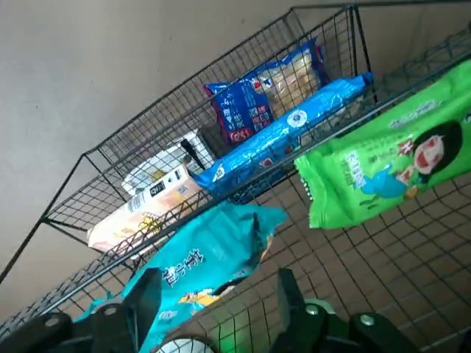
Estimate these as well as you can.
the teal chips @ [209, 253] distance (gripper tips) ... 0.02 m.
